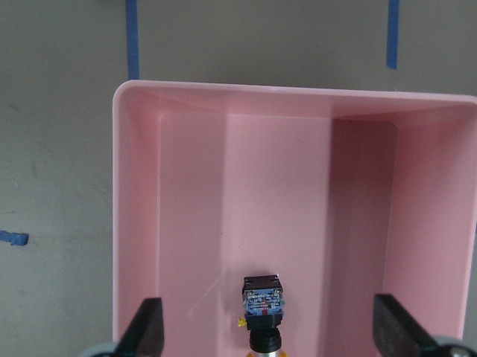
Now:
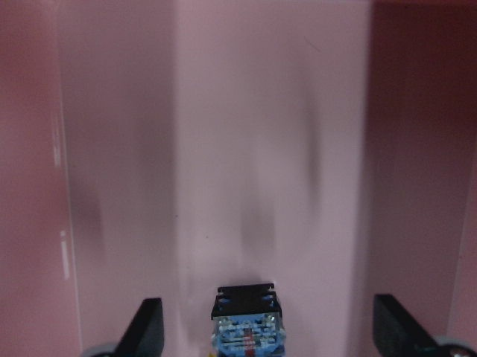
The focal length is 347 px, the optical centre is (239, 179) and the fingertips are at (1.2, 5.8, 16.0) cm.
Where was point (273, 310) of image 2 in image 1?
[278, 286]
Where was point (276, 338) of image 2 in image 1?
[280, 303]
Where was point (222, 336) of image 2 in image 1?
[249, 302]
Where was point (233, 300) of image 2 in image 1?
[254, 282]
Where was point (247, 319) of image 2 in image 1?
[264, 292]
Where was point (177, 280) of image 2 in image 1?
[220, 272]
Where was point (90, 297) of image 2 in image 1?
[166, 282]
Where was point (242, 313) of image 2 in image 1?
[261, 288]
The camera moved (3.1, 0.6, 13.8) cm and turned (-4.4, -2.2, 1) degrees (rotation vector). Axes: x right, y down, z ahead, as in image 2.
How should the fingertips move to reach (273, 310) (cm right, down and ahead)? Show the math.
Match in image 1: (278, 286)
Lens distortion: small
With the camera's turn undone = (278, 286) rotated by (4.4, 2.2, -1) degrees = (292, 257)
Disparity in y = 257 − 310 = -53 px
Pixels from centre = 257 − 179 = 78 px
Depth = (focal length × move down − pixels from centre × move ahead) ÷ disparity = (347 × 0.6 − 78 × 13.8) ÷ (-53) = (208.2 − 1076.4) ÷ (-53) = -868.2 ÷ (-53) = 16.4 cm
Right of the camera = (x − centre x) × depth ÷ focal length = (273 − 239) × 16.4 ÷ 347 = 1.6 cm
Down from the camera = (y − centre y) × depth ÷ focal length = (310 − 179) × 16.4 ÷ 347 = 6.2 cm
Offset = (right, down, depth) − fingertips = (1.6, 6.2, 16.4) − (1.2, 5.8, 16.0) = (0.4, 0.4, 0.4) cm
Would closing now pinch that exact spot? yes
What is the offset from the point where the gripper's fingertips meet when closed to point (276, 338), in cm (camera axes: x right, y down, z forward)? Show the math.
Match in image 1: (280, 303)
Lens distortion: small
With the camera's turn undone = (280, 303) rotated by (4.4, 2.2, -1) degrees = (294, 273)
Disparity in y = 273 − 338 = -65 px
Pixels from centre = 273 − 179 = 94 px
Depth = (focal length × move down − pixels from centre × move ahead) ÷ disparity = (347 × 0.6 − 94 × 13.8) ÷ (-65) = (208.2 − 1297.2) ÷ (-65) = -1089 ÷ (-65) = 16.8 cm
Right of the camera = (x − centre x) × depth ÷ focal length = (276 − 239) × 16.8 ÷ 347 = 1.8 cm
Down from the camera = (y − centre y) × depth ÷ focal length = (338 − 179) × 16.8 ÷ 347 = 7.7 cm
Offset = (right, down, depth) − fingertips = (1.8, 7.7, 16.8) − (1.2, 5.8, 16.0) = (0.6, 1.9, 0.8) cm
Would closing now pinch that exact spot? no
